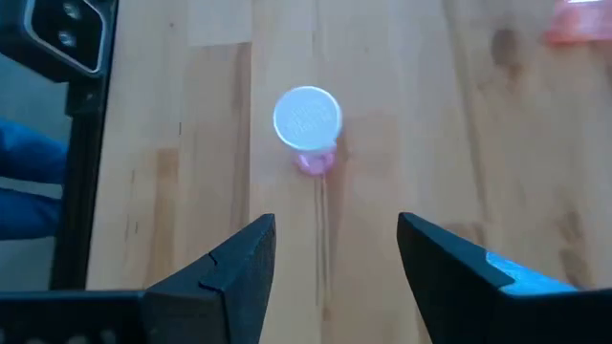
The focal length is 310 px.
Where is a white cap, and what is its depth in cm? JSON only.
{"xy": [307, 109], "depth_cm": 11.7}
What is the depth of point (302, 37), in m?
0.194
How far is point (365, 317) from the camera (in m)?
0.157
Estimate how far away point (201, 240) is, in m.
0.171
